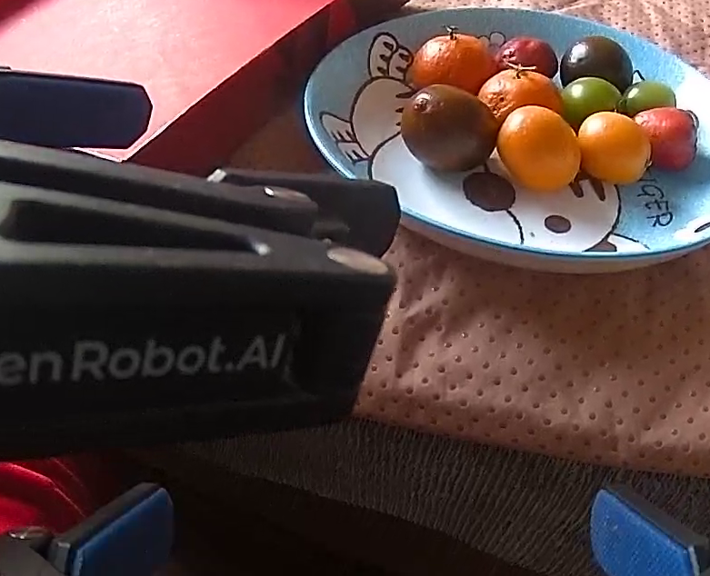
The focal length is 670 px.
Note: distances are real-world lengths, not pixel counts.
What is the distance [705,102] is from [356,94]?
17.2 centimetres

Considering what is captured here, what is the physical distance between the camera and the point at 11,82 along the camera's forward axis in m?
0.143

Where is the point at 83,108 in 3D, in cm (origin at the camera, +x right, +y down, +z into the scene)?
(-7.2, -4.8, 16.5)

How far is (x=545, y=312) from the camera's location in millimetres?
239

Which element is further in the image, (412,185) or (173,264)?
(412,185)

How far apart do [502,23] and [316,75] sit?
0.123 metres

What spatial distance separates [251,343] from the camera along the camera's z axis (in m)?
0.066

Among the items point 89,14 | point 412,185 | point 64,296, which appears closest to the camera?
point 64,296

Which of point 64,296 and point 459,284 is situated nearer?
point 64,296

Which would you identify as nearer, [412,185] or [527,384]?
[527,384]

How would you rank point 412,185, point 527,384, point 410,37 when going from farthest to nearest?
point 410,37
point 412,185
point 527,384

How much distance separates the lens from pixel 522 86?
28.3 centimetres

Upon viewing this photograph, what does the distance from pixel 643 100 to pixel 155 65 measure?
0.262m

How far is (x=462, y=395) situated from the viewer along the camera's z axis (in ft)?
0.767

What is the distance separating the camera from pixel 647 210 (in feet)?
0.888

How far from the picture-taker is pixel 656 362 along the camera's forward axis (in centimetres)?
22.1

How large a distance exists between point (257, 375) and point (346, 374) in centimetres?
1.1

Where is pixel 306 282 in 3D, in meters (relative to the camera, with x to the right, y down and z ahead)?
(-0.005, -0.001, 0.067)

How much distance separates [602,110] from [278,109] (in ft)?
0.484

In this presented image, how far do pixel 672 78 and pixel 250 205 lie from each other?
11.92 inches

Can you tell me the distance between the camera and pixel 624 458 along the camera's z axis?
0.214 m

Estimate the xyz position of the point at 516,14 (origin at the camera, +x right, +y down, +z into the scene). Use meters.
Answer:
(0.088, -0.153, 0.348)

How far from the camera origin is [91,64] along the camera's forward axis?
1.237ft
